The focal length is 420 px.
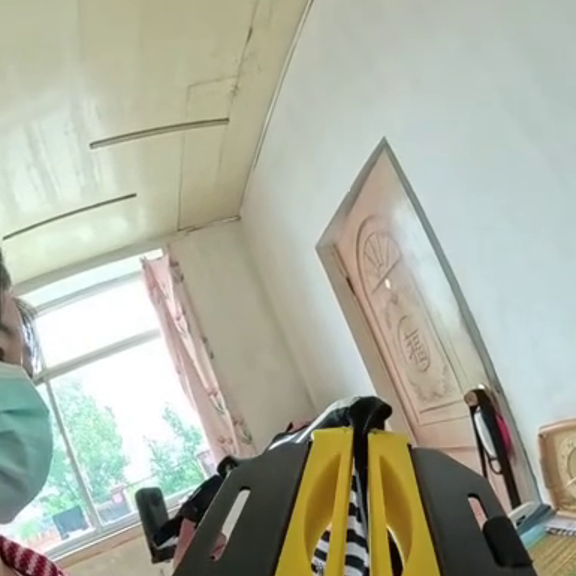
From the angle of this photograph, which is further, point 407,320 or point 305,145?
point 305,145

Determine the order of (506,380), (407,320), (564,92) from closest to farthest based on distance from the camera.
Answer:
(564,92) < (506,380) < (407,320)

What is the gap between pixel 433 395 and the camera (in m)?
2.105

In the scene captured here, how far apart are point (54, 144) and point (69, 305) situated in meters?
1.771

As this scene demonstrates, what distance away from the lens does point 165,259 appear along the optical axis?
150.11 inches

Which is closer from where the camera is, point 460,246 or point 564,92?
point 564,92

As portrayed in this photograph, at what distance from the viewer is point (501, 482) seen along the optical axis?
4.881ft

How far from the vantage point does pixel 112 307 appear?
3.888 metres

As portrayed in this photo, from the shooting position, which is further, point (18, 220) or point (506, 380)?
point (18, 220)

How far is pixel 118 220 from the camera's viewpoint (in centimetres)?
354.3

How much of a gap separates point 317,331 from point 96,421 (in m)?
2.068

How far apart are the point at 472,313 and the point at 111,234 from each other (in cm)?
307.8

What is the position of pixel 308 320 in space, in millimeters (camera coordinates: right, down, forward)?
(158, 251, 3284)

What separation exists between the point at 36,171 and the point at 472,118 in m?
2.598

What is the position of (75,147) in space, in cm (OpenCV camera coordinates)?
(-137.9, -100.0, 264.1)

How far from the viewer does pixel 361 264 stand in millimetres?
2562

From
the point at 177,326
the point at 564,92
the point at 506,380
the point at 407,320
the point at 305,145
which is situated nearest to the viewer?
the point at 564,92

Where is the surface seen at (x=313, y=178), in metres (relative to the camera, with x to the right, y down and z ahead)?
(0.147, -0.713, 2.763)

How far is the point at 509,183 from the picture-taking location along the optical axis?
4.585 ft

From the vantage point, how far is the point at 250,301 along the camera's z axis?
3852 mm

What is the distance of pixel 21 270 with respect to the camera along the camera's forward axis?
3.409 meters

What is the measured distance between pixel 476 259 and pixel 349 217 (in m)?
1.064

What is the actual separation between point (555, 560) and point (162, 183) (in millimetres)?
3486
